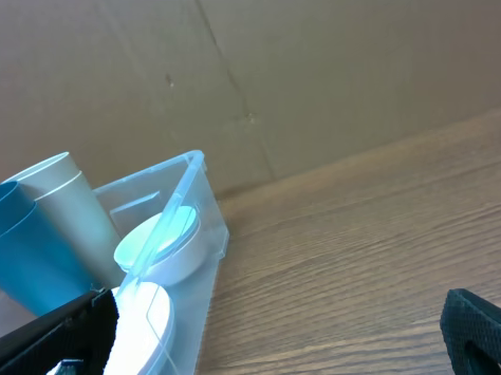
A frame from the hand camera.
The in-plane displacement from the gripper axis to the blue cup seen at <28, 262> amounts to 28.1 centimeters to the left and 16.9 centimeters down.
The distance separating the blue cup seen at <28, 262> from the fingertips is 40.5 centimeters.
